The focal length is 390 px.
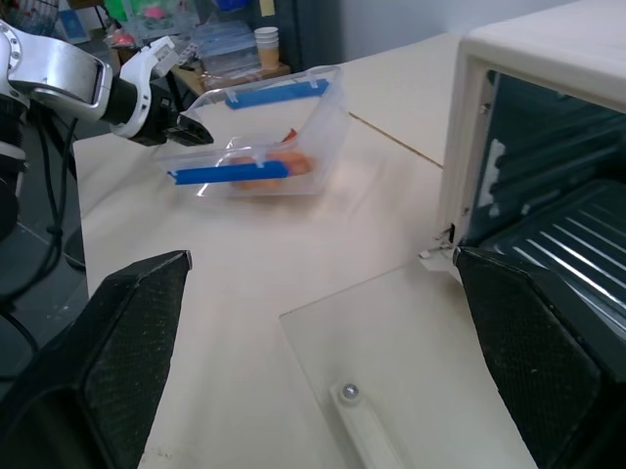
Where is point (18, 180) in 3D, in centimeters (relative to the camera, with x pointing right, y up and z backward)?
(-25.2, 4.6, -33.1)

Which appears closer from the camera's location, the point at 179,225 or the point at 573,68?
the point at 573,68

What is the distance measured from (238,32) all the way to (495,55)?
3.369 ft

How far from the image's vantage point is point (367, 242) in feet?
1.153

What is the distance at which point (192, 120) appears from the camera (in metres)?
0.424

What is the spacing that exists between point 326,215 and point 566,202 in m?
0.206

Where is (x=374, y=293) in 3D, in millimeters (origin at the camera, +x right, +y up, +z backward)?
(53, -48, -308)

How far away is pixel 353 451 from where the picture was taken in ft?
0.729

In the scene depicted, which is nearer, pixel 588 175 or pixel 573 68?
pixel 573 68

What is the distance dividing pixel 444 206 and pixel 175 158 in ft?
0.853

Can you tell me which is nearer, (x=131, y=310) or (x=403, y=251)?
(x=131, y=310)

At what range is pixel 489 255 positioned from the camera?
87 millimetres

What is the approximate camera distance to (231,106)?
47.3cm

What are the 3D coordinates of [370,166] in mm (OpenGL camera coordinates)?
(72, 78, -447)

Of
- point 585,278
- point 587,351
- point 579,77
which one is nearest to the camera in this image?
point 587,351

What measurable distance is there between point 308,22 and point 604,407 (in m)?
1.042

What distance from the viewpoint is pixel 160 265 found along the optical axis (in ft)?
0.272

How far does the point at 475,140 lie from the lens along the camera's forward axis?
0.769 ft

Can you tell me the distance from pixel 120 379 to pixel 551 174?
1.012 ft

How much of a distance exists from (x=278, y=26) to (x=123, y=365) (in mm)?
1052

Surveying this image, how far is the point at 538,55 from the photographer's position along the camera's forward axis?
0.560 ft

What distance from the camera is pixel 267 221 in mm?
394

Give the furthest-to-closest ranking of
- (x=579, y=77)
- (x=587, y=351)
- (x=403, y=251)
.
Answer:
1. (x=403, y=251)
2. (x=579, y=77)
3. (x=587, y=351)
